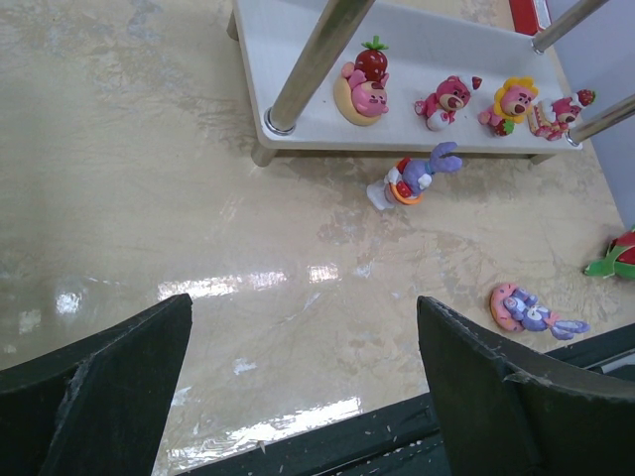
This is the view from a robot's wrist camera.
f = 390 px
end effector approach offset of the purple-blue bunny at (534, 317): 6.0 in
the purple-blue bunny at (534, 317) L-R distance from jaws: 10.2 in right
